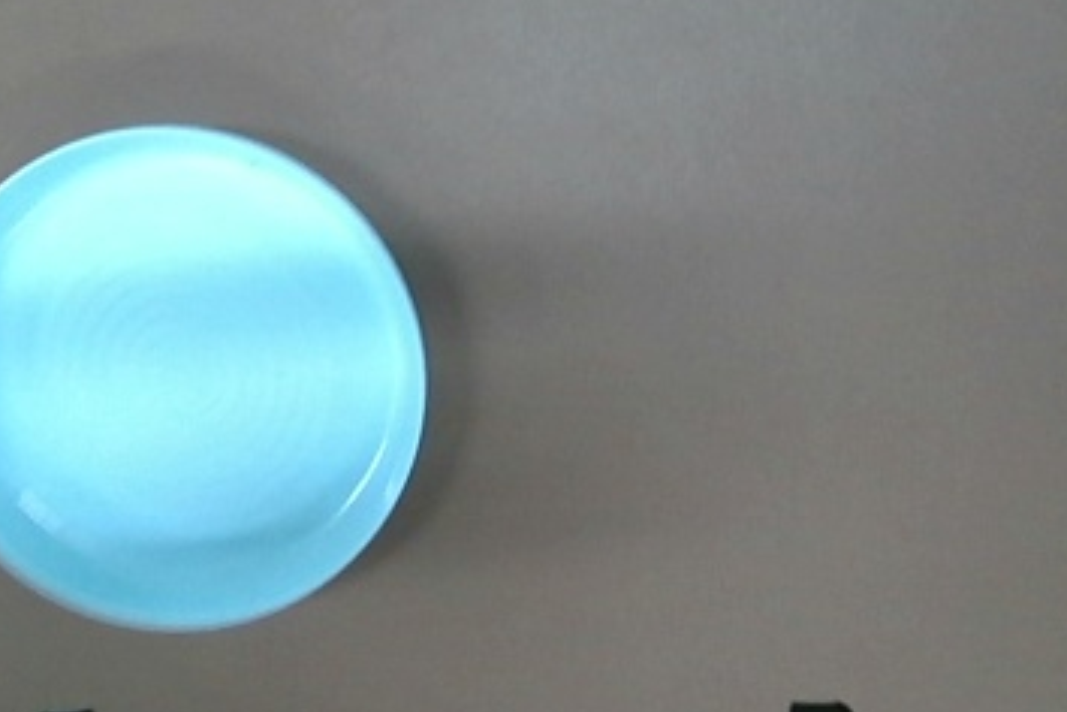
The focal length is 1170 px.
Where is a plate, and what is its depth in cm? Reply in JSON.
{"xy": [170, 366], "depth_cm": 43.6}
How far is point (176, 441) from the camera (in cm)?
44.0
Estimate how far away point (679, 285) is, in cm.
43.6
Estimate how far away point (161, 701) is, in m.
0.46
